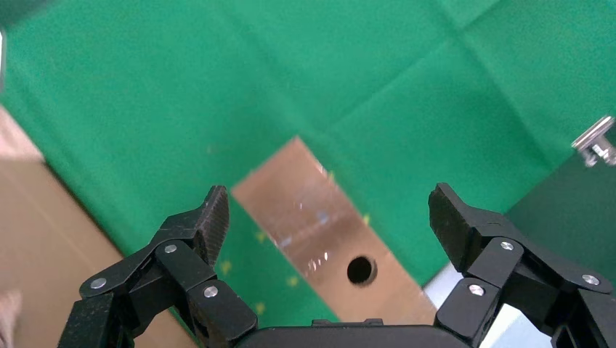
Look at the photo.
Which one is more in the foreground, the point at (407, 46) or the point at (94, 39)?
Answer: the point at (94, 39)
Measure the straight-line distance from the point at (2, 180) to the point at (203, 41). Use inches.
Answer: 10.7 inches
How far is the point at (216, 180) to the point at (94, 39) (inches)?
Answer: 8.8 inches
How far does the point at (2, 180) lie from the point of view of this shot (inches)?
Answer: 13.4 inches
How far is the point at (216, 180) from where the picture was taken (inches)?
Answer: 16.3 inches
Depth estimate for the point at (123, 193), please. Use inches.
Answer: 15.3 inches
